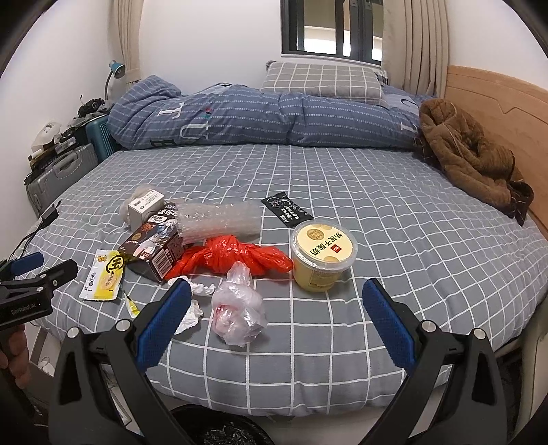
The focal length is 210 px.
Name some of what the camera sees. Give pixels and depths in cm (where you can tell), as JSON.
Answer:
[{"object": "yellow yogurt tub", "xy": [322, 253], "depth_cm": 24.4}, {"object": "knotted red bag", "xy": [236, 257], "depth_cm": 27.6}, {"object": "clear plastic bag", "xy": [238, 310]}, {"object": "black wrapper", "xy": [286, 209], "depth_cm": 42.5}, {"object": "dark bin", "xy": [219, 428]}]

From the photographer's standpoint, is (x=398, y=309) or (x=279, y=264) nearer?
(x=398, y=309)

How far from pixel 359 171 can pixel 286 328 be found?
559 mm

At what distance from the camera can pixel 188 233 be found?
0.972 feet

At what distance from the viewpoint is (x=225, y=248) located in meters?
0.28

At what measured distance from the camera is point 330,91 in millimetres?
818

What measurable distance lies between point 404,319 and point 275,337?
0.18 m

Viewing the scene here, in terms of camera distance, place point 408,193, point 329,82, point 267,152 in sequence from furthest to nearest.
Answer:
point 329,82 → point 267,152 → point 408,193

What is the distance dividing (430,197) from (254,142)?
0.69 m

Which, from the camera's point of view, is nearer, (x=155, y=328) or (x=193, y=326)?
(x=155, y=328)

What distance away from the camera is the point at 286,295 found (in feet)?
0.87

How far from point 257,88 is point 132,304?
50.92 inches

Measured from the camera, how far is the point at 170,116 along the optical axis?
794 millimetres

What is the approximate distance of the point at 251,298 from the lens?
0.20 metres

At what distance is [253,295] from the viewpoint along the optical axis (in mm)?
206

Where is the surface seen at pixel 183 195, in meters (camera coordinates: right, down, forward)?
(-0.241, -0.070, 0.491)

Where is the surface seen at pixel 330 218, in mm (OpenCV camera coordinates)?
(101, -9, 409)

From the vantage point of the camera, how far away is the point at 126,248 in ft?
0.89
